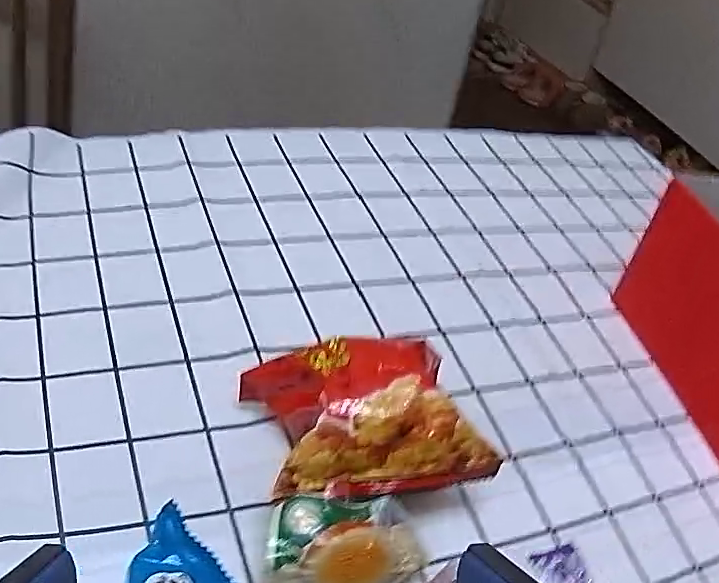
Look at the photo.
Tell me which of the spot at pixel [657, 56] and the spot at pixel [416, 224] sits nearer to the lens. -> spot at pixel [416, 224]
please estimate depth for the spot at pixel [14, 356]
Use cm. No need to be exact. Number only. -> 36
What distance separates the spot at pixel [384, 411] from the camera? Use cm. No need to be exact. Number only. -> 31
